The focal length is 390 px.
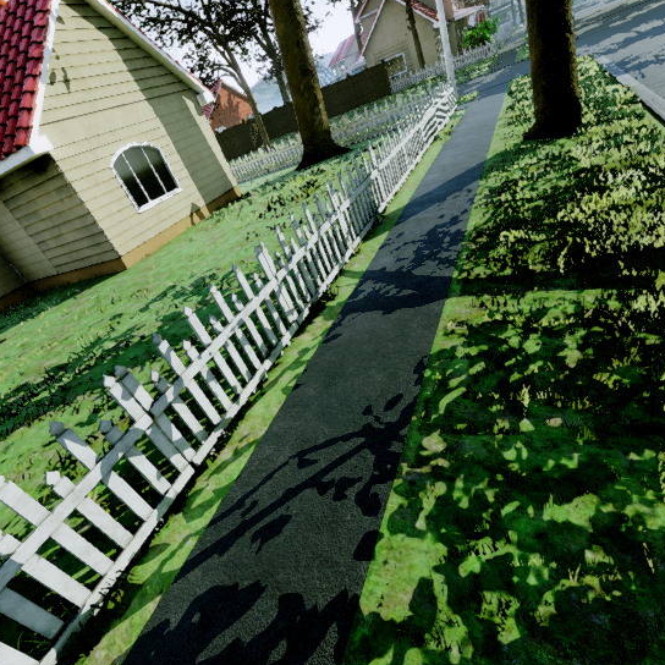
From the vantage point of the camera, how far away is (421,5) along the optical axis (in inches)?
1328

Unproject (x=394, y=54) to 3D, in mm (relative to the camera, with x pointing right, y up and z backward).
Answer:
(5260, 23457, -34017)

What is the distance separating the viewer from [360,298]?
15.7 ft

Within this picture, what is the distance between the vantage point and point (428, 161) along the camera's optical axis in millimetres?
9467

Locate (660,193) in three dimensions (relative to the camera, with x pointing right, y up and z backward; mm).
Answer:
(3776, 1584, -4513)

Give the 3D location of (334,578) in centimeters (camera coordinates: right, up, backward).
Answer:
(1, -136, -211)

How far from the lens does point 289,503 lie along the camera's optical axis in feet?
8.65

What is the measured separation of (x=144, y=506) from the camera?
9.03 ft

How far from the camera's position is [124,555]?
2.58 meters

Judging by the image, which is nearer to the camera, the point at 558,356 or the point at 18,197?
the point at 558,356

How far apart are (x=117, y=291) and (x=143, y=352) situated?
444 cm

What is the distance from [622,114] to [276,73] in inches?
1687

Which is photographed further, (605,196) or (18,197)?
(18,197)

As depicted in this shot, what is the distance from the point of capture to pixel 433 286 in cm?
441

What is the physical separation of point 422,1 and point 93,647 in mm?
46040

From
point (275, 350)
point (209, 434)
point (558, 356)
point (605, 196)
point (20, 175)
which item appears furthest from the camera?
point (20, 175)

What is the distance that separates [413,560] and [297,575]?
2.21 feet

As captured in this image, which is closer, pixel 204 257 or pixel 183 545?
pixel 183 545

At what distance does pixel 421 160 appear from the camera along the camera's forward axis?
385 inches

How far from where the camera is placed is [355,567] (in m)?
2.12

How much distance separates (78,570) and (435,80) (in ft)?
115

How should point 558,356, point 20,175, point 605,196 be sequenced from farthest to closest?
point 20,175
point 605,196
point 558,356

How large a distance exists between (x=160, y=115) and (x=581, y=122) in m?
11.4
